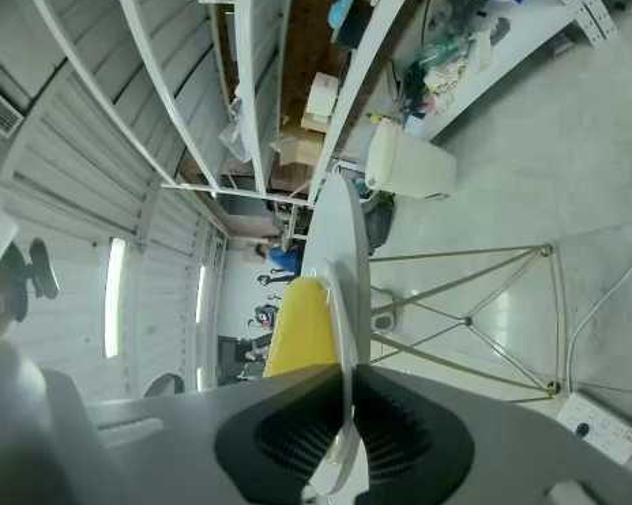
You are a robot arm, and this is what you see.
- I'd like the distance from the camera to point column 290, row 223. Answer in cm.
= 281
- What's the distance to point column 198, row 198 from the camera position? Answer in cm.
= 340
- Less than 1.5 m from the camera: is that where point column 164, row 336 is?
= no
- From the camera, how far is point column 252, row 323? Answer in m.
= 4.99
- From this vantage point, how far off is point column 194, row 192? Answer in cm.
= 323
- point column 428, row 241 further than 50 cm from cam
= yes
